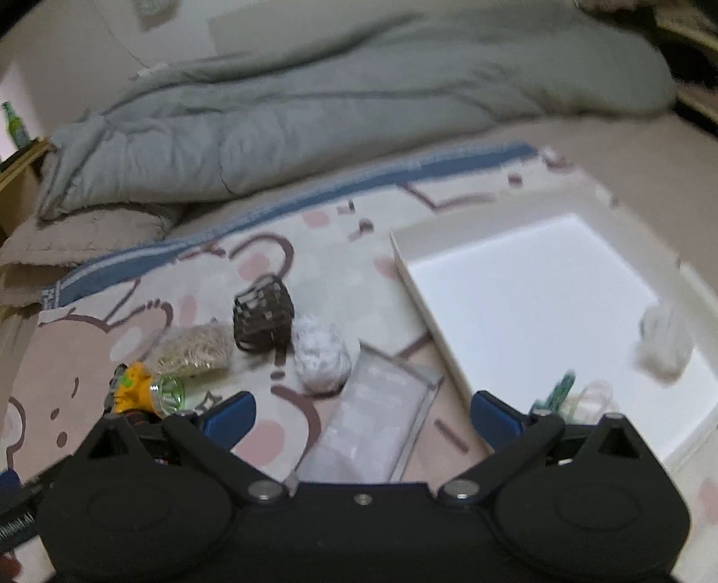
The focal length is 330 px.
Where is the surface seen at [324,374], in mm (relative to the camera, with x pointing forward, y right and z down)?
(266, -34, 51)

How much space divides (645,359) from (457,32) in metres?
0.908

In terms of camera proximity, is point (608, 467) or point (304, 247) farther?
point (304, 247)

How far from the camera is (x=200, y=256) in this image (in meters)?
0.426

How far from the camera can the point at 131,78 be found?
61.1cm

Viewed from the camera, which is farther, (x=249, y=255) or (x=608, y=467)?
(x=249, y=255)

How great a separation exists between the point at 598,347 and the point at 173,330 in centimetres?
46.9

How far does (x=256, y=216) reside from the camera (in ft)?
1.612

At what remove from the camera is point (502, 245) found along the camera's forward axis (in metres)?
0.359

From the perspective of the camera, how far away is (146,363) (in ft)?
0.925

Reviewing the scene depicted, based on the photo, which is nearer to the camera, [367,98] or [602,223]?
[602,223]

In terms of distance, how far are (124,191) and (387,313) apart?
51.7 centimetres

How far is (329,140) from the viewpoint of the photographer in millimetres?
537

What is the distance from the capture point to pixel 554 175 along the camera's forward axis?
0.419 meters

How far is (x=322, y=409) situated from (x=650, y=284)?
37.7 centimetres

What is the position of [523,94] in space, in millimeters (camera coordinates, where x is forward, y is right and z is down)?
(565, 347, -479)

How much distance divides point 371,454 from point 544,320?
200 mm

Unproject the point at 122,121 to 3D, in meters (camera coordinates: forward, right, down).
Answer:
(0.502, -0.540, -0.421)

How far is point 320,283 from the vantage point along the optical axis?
0.365m

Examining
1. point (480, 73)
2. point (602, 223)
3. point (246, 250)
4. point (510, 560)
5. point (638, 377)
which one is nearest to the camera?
point (510, 560)

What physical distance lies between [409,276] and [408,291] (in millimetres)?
44

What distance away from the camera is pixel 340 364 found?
0.273 meters

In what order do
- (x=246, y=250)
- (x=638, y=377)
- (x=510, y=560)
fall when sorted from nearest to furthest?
(x=510, y=560) → (x=638, y=377) → (x=246, y=250)
